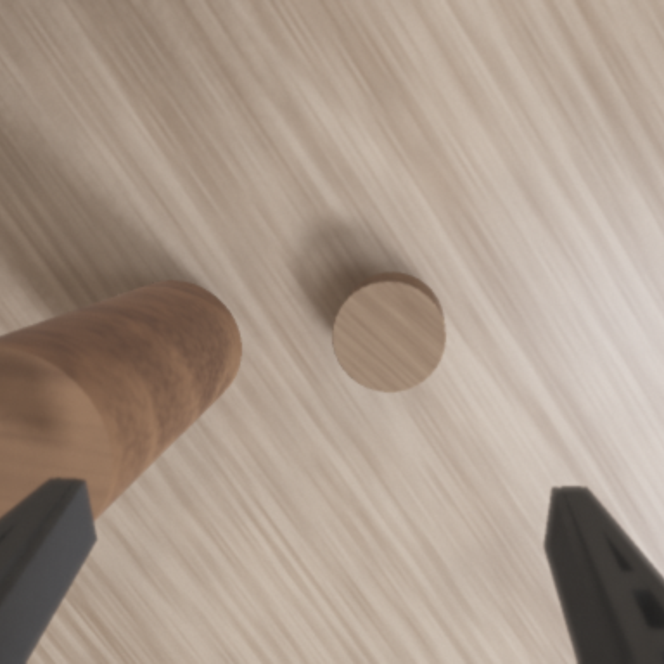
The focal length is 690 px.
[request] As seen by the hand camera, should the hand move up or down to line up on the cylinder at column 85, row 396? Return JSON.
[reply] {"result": "up"}
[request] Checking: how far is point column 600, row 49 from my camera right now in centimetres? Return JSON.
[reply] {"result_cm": 18.8}
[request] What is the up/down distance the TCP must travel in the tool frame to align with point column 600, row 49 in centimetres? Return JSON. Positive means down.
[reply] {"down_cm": -6.5}
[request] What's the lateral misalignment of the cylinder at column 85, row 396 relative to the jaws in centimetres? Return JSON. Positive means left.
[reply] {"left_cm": 4.3}
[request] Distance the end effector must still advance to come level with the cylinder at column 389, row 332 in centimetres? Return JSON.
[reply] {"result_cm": 8.1}
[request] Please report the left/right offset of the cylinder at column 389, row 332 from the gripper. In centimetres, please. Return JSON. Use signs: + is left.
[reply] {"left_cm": -1.1}
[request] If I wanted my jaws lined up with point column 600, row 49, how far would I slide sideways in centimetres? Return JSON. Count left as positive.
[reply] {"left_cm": -6.8}
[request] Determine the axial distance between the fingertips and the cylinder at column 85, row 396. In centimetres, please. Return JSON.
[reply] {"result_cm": 1.8}
